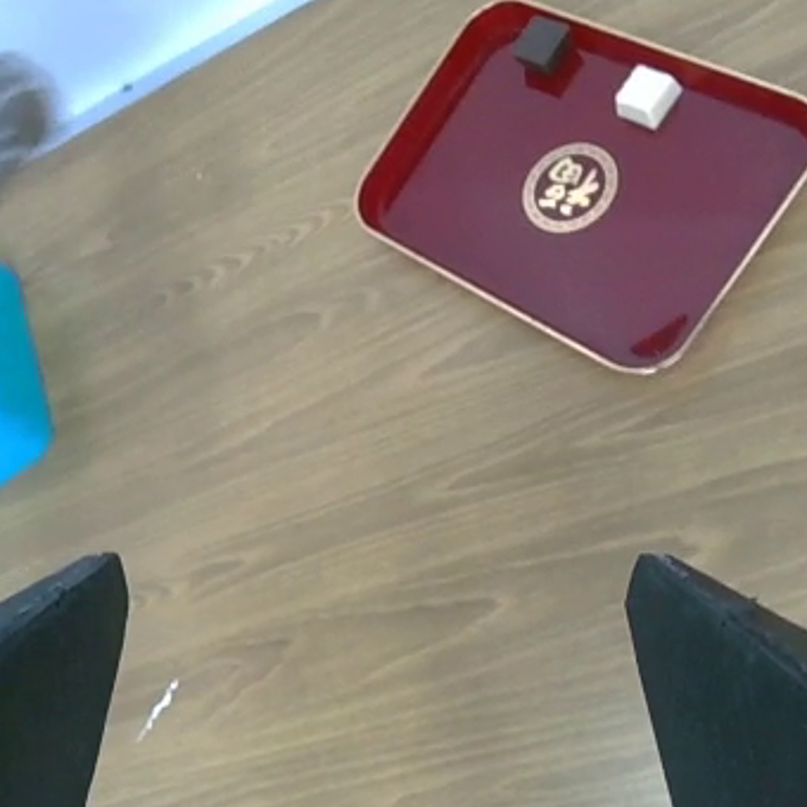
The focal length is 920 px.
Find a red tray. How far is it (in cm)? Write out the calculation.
Pixel: (670, 219)
Edges: (511, 311), (659, 49)
Span in pixels = sqrt((659 - 511)^2 + (311 - 49)^2) = 301 px
True span ≈ 14.5 cm
Depth = focal length * true span / span in pixels = 920 * 14.5 / 301 = 44.3 cm
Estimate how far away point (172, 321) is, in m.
0.59
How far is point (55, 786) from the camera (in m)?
0.12
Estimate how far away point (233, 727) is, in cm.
49.8
